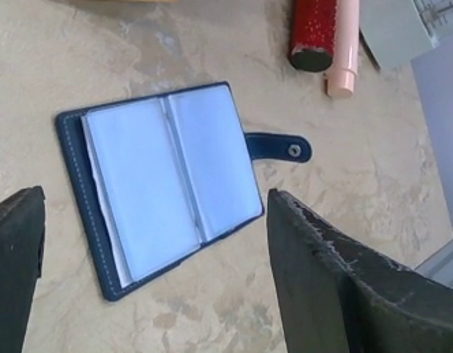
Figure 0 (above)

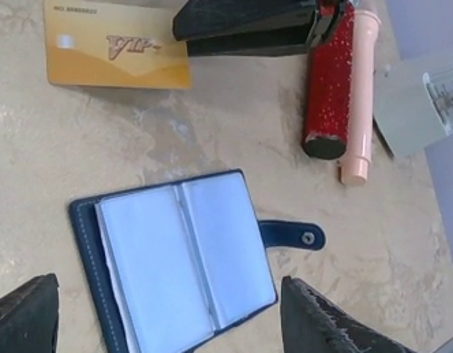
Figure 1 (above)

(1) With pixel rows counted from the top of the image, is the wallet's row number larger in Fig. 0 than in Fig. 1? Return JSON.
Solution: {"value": "no"}
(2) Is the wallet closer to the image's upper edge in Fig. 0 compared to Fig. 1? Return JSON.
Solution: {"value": "yes"}
